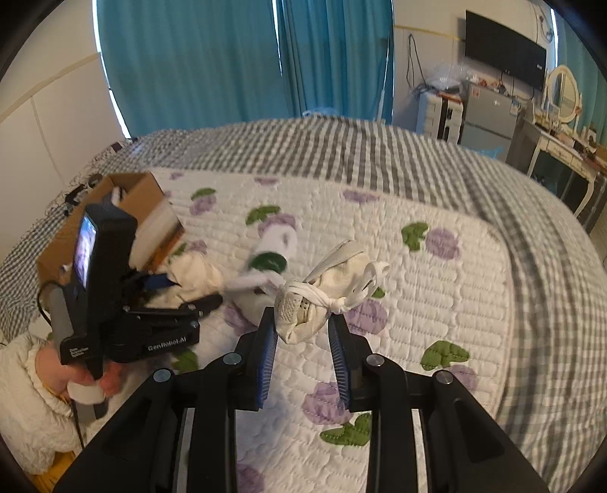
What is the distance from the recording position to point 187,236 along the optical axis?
30.8 centimetres

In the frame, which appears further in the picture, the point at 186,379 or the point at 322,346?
the point at 322,346

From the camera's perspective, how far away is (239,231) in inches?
11.33

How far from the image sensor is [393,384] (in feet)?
0.209

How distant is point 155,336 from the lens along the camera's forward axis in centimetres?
14.1

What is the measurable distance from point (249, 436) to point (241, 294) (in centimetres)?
13.4

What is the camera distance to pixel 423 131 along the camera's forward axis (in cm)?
124.5

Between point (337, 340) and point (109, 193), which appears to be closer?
point (337, 340)

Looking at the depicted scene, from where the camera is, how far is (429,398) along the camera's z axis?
61 millimetres

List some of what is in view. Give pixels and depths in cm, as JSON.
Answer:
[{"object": "grey checked bedspread", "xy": [342, 148], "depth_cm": 37.0}, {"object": "box", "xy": [144, 193], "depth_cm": 23.6}, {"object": "white quilt", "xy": [417, 303], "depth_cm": 20.4}]

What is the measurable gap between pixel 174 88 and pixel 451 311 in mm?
1379

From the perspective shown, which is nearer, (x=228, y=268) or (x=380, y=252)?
(x=380, y=252)

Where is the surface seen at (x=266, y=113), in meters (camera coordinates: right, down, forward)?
(-0.286, -1.106, 1.580)

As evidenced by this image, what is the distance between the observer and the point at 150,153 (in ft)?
1.958

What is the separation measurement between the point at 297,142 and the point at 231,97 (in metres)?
1.219

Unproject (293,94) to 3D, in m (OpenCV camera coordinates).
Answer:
(-0.083, -1.444, 1.765)

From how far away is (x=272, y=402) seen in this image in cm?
17.0

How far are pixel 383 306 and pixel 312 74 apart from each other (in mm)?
2147
